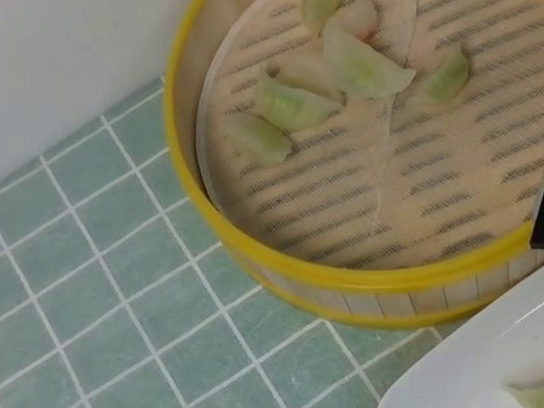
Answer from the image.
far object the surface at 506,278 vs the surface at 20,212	surface at 20,212
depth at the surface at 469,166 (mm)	530
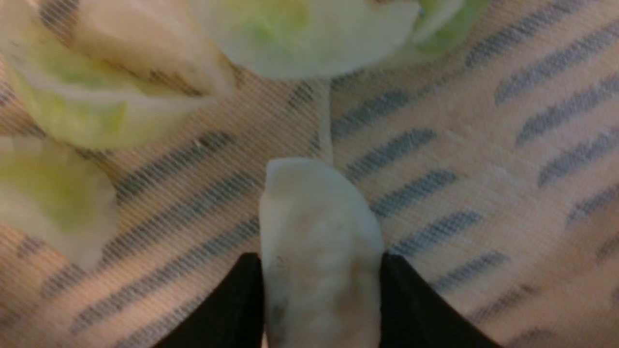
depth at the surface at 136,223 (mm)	116
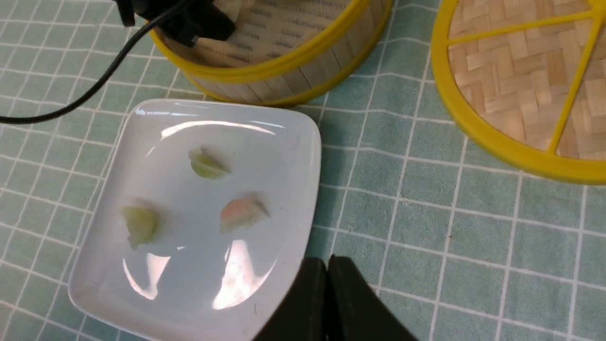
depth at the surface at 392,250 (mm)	369
